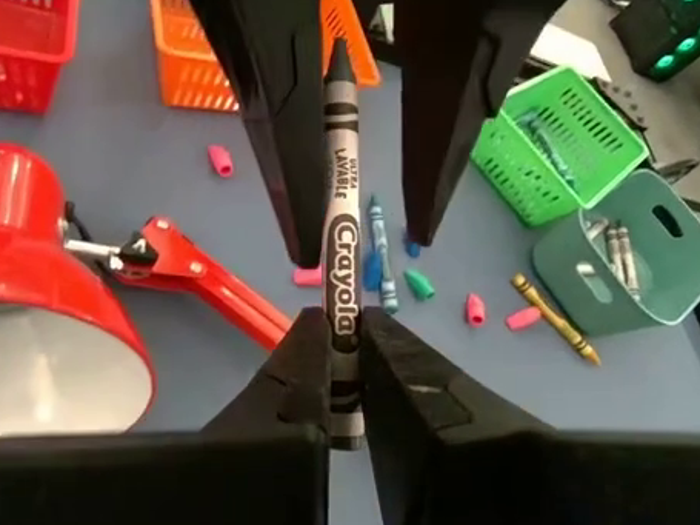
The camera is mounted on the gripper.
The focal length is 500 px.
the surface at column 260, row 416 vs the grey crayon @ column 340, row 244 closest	The surface at column 260, row 416
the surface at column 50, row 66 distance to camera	23.7 cm
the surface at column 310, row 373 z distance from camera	7.6 cm
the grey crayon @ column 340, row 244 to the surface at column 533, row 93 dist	43.5 cm
